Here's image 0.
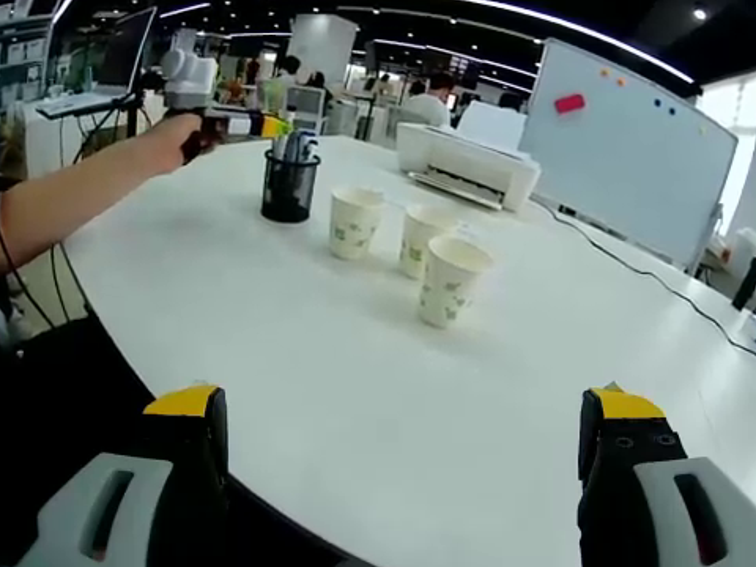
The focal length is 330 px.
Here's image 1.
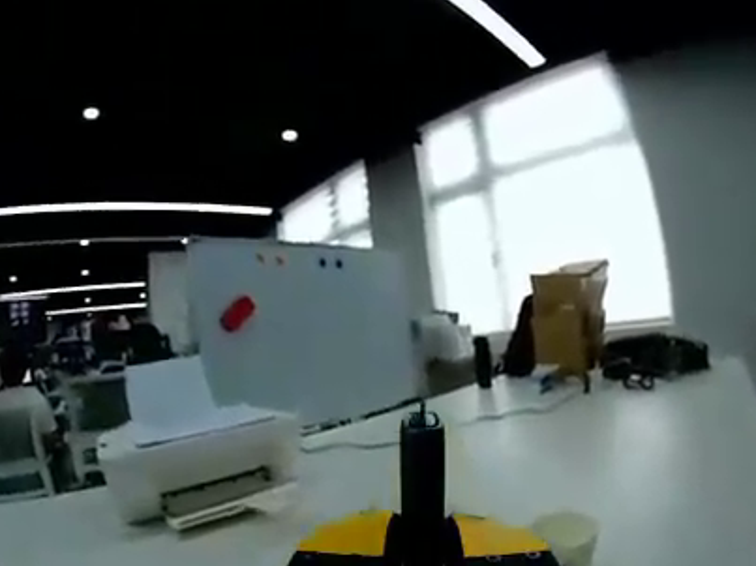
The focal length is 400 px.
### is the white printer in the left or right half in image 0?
Right.

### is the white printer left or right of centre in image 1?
Left.

